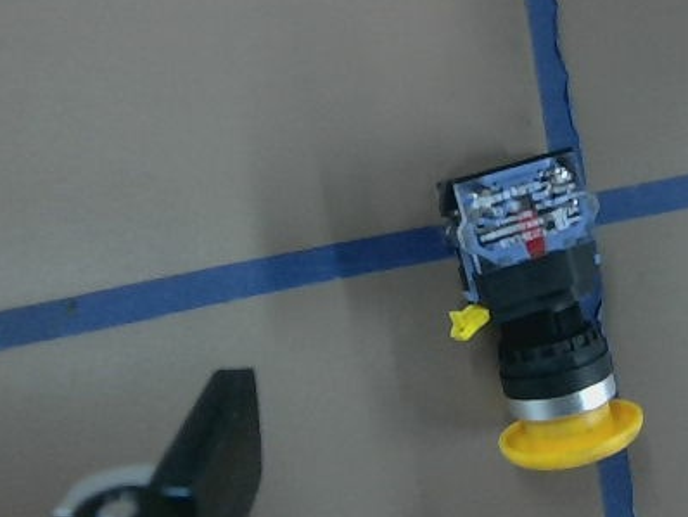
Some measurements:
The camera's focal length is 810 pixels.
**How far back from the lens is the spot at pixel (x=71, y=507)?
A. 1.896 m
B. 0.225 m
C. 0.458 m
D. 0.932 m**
B

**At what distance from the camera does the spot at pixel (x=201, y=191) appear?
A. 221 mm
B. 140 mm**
A

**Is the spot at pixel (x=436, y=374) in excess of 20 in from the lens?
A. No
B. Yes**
A

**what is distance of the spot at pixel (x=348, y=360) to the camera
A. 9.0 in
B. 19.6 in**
A

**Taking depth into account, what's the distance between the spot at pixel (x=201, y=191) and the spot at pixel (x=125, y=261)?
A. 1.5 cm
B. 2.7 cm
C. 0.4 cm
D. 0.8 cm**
B

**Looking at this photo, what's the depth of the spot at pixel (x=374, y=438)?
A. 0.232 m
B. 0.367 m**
A

